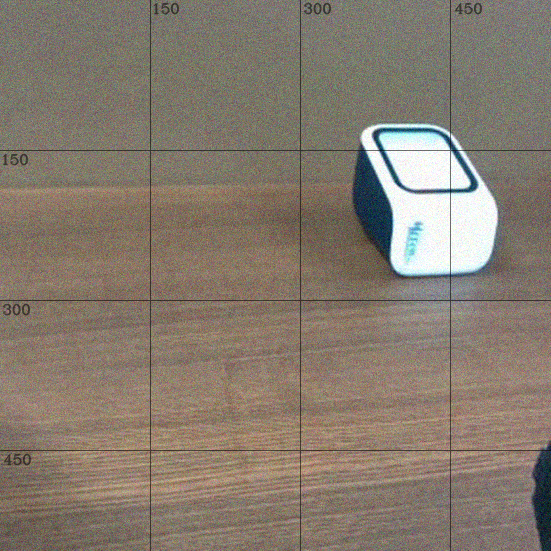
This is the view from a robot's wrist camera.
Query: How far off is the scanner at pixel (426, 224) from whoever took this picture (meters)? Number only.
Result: 0.469
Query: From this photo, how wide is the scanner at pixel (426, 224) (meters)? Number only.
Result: 0.117
